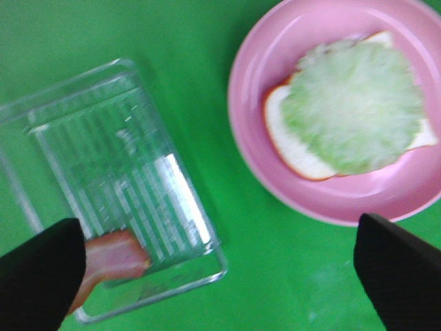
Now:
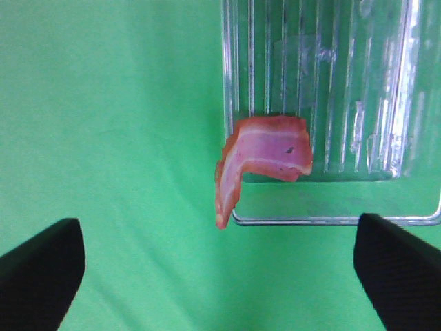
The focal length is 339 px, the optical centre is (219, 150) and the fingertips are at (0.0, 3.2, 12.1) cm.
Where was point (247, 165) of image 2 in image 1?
[100, 277]
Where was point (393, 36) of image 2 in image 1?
[159, 158]
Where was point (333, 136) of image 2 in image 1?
[155, 234]
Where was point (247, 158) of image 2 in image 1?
[98, 271]
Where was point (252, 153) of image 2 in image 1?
[100, 266]
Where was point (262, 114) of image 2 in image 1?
[96, 236]
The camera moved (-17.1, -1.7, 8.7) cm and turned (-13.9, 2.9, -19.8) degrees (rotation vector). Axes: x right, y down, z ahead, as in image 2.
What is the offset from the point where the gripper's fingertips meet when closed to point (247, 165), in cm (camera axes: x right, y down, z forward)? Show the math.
Match in image 1: (100, 277)
Lens distortion: small
With the camera's turn undone = (100, 277) rotated by (13.9, -2.9, 19.8) degrees = (65, 144)
Disparity in x = 65 - 247 = -182 px
Pixels from centre = 65 - 219 = -154 px
Depth = (focal length × move right - pixels from centre × move ahead) / disparity = (339 × (-17.1) - (-154) × 8.7) / (-182) = (-5796.9 - (-1339.8)) / (-182) = -4457.1 / (-182) = 24.5 cm
Right of the camera = (x - centre x) × depth / focal length = (247 - 219) × 24.5 / 339 = 2.0 cm
Down from the camera = (y - centre y) × depth / focal length = (165 - 150) × 24.5 / 339 = 1.1 cm
From the fingertips = (right, down, depth) - fingertips = (2.0, 1.1, 24.5) - (0.0, 3.2, 12.1) = (2.0, -2.1, 12.4) cm
Between the fingers? no
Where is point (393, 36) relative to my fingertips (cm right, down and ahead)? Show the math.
Match in image 1: (159, 158)
Lens distortion: small
With the camera's turn undone = (159, 158) rotated by (13.9, -2.9, 19.8) degrees = (155, 51)
Disparity in x = 155 - 393 = -238 px
Pixels from centre = 155 - 219 = -64 px
Depth = (focal length × move right - pixels from centre × move ahead) / disparity = (339 × (-17.1) - (-64) × 8.7) / (-238) = (-5796.9 - (-556.8)) / (-238) = -5240.1 / (-238) = 22.0 cm
Right of the camera = (x - centre x) × depth / focal length = (393 - 219) × 22.0 / 339 = 11.3 cm
Down from the camera = (y - centre y) × depth / focal length = (36 - 150) × 22.0 / 339 = -7.4 cm
From the fingertips = (right, down, depth) - fingertips = (11.3, -7.4, 22.0) - (0.0, 3.2, 12.1) = (11.3, -10.6, 9.9) cm
Between the fingers? no
